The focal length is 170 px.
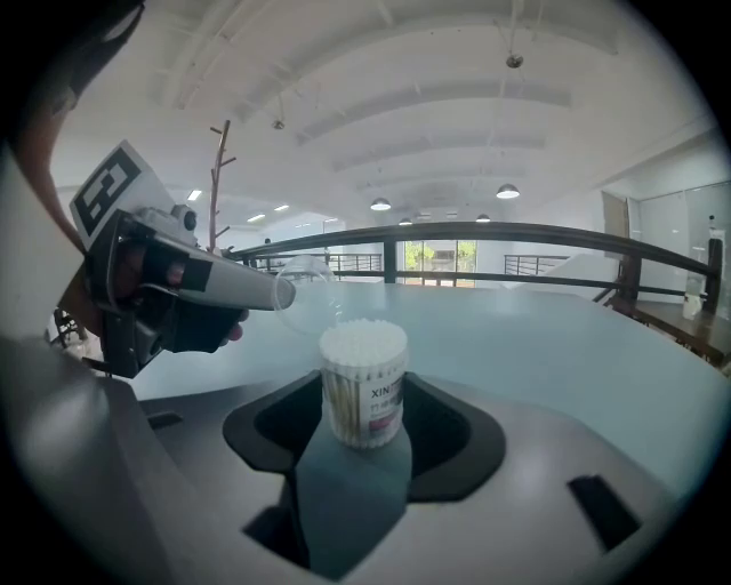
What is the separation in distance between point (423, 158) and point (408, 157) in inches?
15.50

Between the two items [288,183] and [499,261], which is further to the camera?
[499,261]

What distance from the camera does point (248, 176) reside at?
2.897 m

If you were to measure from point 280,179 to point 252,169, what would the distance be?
0.724 meters

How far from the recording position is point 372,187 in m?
5.293

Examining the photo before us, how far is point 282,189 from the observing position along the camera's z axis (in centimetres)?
368.6

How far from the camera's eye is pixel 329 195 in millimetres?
4780

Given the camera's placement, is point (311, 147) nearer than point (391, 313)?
No

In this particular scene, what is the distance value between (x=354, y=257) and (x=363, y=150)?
3160 mm

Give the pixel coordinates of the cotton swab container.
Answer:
[363,378]

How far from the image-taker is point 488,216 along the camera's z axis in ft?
16.870

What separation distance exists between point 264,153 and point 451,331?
4.520 meters

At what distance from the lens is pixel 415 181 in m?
4.722

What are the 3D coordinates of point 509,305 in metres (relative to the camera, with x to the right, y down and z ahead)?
(0.405, 0.045, 0.404)

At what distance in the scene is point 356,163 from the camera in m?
4.134

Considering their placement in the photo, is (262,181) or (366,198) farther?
(366,198)

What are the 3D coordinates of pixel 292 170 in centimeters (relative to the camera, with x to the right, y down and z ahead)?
(-178.5, -290.3, 355.4)

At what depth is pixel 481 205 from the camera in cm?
509.7
